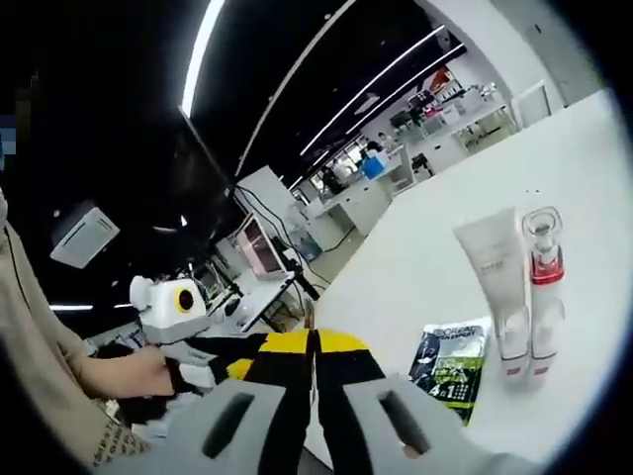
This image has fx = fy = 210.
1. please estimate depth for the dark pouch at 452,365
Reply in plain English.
The dark pouch at 452,365 appears at a camera distance of 0.19 metres.
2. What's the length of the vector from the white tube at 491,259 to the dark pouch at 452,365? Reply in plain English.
Measured in 3D, the distance from the white tube at 491,259 to the dark pouch at 452,365 is 0.17 metres.
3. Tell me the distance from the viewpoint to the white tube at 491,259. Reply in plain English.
The picture puts the white tube at 491,259 at a depth of 0.13 metres.
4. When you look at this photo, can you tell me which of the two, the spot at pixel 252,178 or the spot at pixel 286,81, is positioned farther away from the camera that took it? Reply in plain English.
Comparing the spot at pixel 286,81 and the spot at pixel 252,178, the more distant object is the spot at pixel 252,178.
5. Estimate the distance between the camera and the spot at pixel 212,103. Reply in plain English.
The camera is separated from the spot at pixel 212,103 by 2.22 metres.
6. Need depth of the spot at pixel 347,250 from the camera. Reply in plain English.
The camera depth at the spot at pixel 347,250 is 3.26 metres.
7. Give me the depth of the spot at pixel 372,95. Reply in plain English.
The picture puts the spot at pixel 372,95 at a depth of 4.39 metres.
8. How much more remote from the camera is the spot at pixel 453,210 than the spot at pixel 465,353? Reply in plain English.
From the viewpoint, the spot at pixel 453,210 is farther than the spot at pixel 465,353 by approximately 0.35 metres.
